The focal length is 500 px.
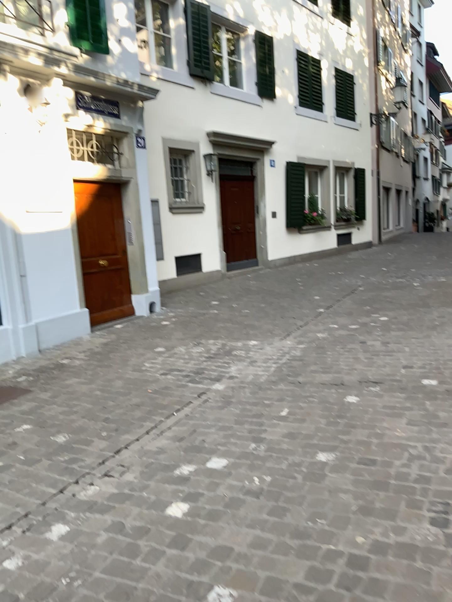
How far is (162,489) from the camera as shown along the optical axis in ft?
8.05

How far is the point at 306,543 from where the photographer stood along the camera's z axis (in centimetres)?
194

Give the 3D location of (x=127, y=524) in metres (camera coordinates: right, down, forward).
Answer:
(-0.42, 1.00, 2.18)

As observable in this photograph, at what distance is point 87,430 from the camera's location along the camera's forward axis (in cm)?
323

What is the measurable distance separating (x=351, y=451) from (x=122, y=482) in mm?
1189

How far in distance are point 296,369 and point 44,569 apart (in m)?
2.58

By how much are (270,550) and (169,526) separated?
0.46 metres

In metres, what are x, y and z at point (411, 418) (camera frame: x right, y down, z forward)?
(1.10, 0.73, 2.94)

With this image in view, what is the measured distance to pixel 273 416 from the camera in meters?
3.21

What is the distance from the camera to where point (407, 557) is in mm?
1803

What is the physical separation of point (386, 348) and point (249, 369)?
49.5 inches

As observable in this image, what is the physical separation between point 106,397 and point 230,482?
164 cm

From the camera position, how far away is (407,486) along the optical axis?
2.24 metres

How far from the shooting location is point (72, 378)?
168 inches

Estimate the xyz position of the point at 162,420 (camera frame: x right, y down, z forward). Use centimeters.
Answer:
(-41, 83, 331)

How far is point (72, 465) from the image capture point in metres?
2.78

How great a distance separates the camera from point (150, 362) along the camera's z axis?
4.61 metres
